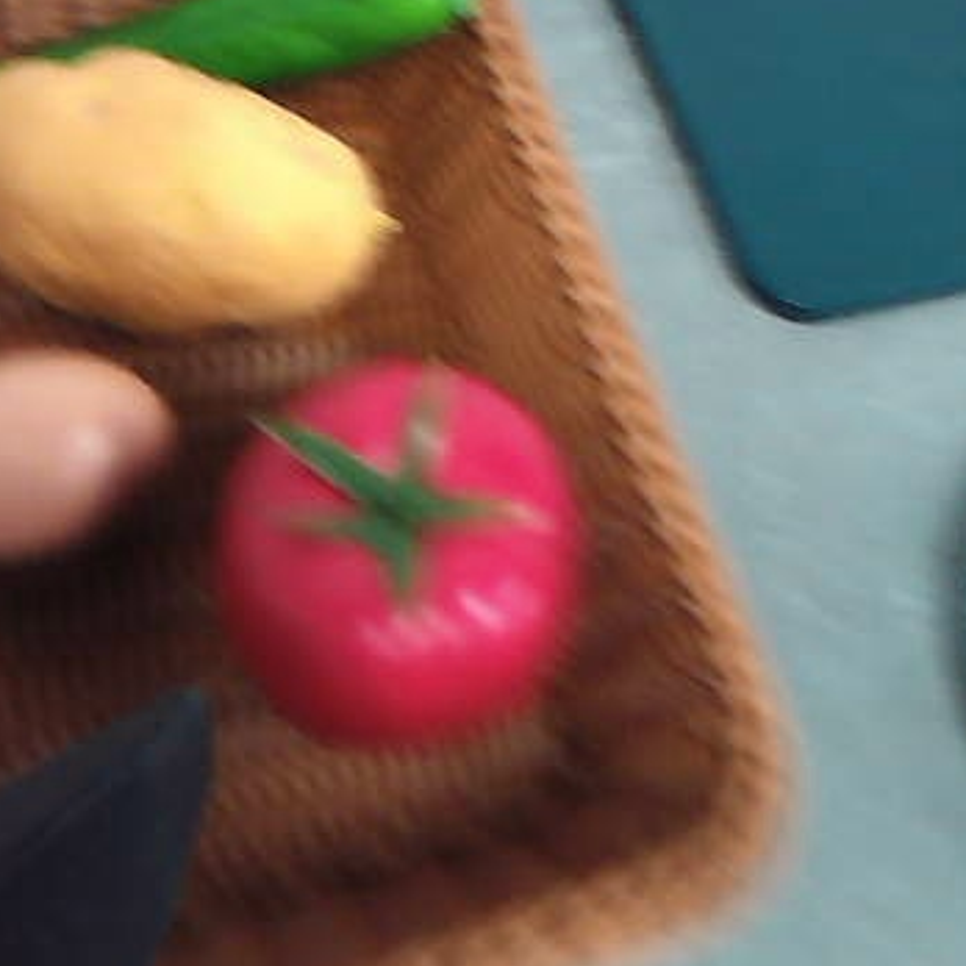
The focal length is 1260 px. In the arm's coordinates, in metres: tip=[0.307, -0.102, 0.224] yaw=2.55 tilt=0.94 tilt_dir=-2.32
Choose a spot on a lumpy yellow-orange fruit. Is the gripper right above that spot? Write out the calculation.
Lumpy yellow-orange fruit: at (167, 198)
Spot straight below the gripper: (519, 959)
Error right in the image ≈ -0.090 m
Error up in the image ≈ 0.154 m
Image right, in the arm's axes = (cos(yaw), sin(yaw)) = (cos(2.55), sin(2.55)) = (-0.830, 0.558)
Image up, in the arm's axes = (-sin(yaw), cos(yaw)) = (-0.558, -0.830)
Move = error right * image right + error up * image up = -0.090 * (-0.830, 0.558) + 0.154 * (-0.558, -0.830) = (-0.011, -0.178) m
Goal = tip + move = (0.307, -0.102) + (-0.011, -0.178) = (0.296, -0.280) m
Distance to move = sqrt((-0.011)^2 + (-0.178)^2) = 0.178 m
Lined up (within 0.02 m)? 0.178 >= 0.02, so no
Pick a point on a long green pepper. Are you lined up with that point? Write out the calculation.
Long green pepper: at (231, 31)
Spot straight below the gripper: (519, 959)
Error right in the image ≈ -0.089 m
Error up in the image ≈ 0.222 m
Image right, in the arm's axes = (cos(yaw), sin(yaw)) = (cos(2.55), sin(2.55)) = (-0.830, 0.558)
Image up, in the arm's axes = (-sin(yaw), cos(yaw)) = (-0.558, -0.830)
Move = error right * image right + error up * image up = -0.089 * (-0.830, 0.558) + 0.222 * (-0.558, -0.830) = (-0.050, -0.234) m
Goal = tip + move = (0.307, -0.102) + (-0.050, -0.234) = (0.257, -0.336) m
Distance to move = sqrt((-0.050)^2 + (-0.234)^2) = 0.239 m
Lined up (within 0.02 m)? 0.239 >= 0.02, so no
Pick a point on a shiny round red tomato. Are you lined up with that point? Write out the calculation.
Shiny round red tomato: at (401, 551)
Spot straight below the gripper: (519, 959)
Error right in the image ≈ -0.030 m
Error up in the image ≈ 0.070 m
Image right, in the arm's axes = (cos(yaw), sin(yaw)) = (cos(2.55), sin(2.55)) = (-0.830, 0.558)
Image up, in the arm's axes = (-sin(yaw), cos(yaw)) = (-0.558, -0.830)
Move = error right * image right + error up * image up = -0.030 * (-0.830, 0.558) + 0.070 * (-0.558, -0.830) = (-0.014, -0.075) m
Goal = tip + move = (0.307, -0.102) + (-0.014, -0.075) = (0.293, -0.177) m
Distance to move = sqrt((-0.014)^2 + (-0.075)^2) = 0.076 m
Lined up (within 0.02 m)? 0.076 >= 0.02, so no
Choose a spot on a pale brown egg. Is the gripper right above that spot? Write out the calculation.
Pale brown egg: at (20, 453)
Spot straight below the gripper: (519, 959)
Error right in the image ≈ -0.112 m
Error up in the image ≈ 0.099 m
Image right, in the arm's axes = (cos(yaw), sin(yaw)) = (cos(2.55), sin(2.55)) = (-0.830, 0.558)
Image up, in the arm's axes = (-sin(yaw), cos(yaw)) = (-0.558, -0.830)
Move = error right * image right + error up * image up = -0.112 * (-0.830, 0.558) + 0.099 * (-0.558, -0.830) = (0.038, -0.145) m
Goal = tip + move = (0.307, -0.102) + (0.038, -0.145) = (0.345, -0.247) m
Distance to move = sqrt(0.038^2 + (-0.145)^2) = 0.150 m
Lined up (within 0.02 m)? 0.150 >= 0.02, so no
